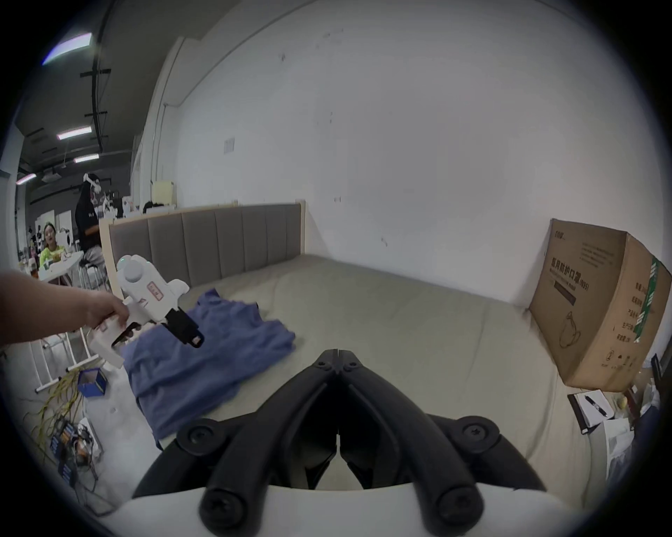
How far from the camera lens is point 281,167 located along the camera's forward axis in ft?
4.535

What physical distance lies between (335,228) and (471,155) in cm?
92.1

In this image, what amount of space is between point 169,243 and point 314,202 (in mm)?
934

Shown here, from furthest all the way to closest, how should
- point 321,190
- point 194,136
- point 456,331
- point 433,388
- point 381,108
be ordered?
point 194,136 > point 321,190 > point 381,108 > point 456,331 > point 433,388

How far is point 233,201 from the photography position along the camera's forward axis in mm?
1808

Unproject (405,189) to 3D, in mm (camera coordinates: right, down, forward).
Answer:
(377, -432, 985)

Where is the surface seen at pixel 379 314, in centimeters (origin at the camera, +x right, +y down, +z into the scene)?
(15.6, 16.4, 68.5)

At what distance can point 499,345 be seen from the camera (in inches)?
19.38

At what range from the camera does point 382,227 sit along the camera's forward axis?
1.113 m

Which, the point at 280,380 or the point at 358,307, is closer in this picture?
the point at 280,380

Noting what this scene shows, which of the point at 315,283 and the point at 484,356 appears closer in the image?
the point at 484,356

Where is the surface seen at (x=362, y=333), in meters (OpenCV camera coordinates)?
(0.082, 0.196, 0.581)

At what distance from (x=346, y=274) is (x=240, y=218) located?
0.630 metres

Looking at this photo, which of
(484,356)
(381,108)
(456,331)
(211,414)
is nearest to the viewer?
(211,414)

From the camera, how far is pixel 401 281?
100.5 centimetres

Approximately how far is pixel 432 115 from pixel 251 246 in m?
1.226

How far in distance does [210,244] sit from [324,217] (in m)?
0.744

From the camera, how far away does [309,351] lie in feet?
1.609

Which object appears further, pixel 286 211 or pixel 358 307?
pixel 286 211

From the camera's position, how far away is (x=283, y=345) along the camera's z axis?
1.575ft

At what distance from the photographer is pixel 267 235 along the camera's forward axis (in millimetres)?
1109

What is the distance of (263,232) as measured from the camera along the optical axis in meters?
1.075

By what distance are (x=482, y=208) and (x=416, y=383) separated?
88.4 centimetres
